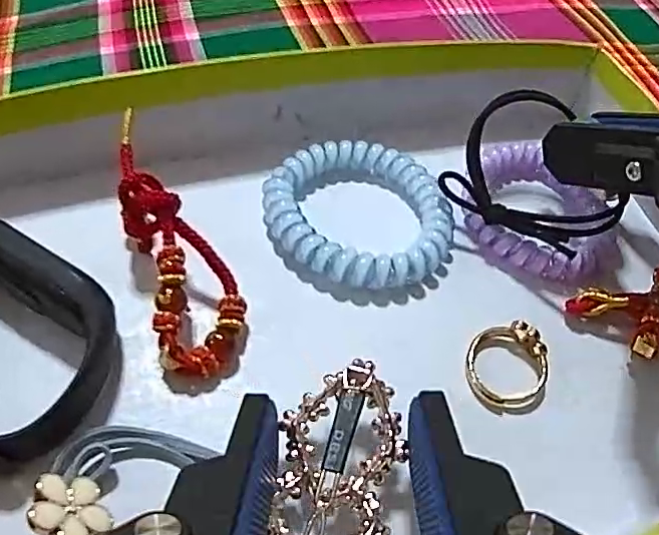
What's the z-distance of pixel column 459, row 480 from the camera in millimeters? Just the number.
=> 91
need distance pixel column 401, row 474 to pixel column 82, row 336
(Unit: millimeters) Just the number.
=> 80
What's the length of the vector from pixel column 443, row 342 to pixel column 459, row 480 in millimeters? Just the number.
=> 67
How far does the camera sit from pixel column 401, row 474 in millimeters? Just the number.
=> 133
